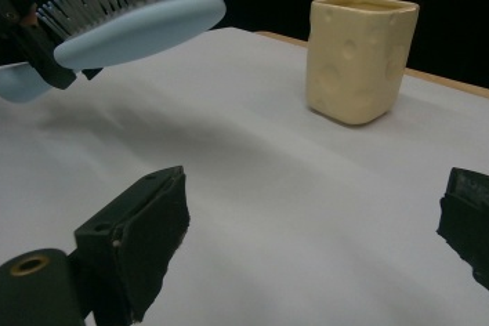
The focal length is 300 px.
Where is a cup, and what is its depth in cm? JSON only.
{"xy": [357, 58], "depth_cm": 27.3}
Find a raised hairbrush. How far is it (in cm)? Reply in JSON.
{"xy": [127, 32], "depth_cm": 17.9}
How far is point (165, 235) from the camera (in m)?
0.08
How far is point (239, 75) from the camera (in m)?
0.44
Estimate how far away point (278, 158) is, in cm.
27.0
